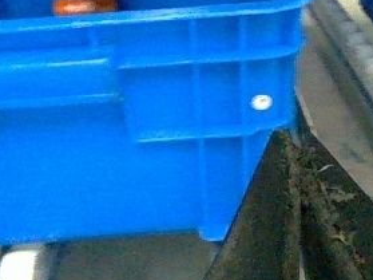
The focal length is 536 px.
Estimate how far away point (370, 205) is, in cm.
8.1
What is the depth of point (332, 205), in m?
0.076
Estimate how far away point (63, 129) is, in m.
0.300
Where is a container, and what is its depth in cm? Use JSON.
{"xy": [23, 87], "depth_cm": 27.4}
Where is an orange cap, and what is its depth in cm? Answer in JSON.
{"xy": [87, 3], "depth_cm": 66.3}
